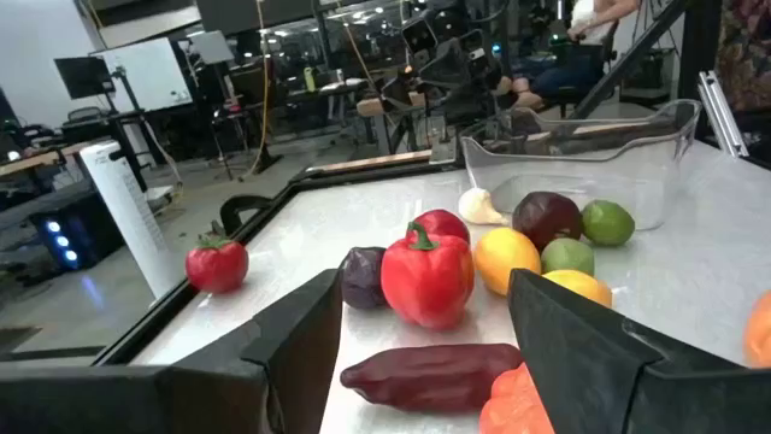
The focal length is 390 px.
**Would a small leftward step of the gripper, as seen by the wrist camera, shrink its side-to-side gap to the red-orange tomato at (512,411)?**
no

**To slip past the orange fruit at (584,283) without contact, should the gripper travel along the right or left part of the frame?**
left

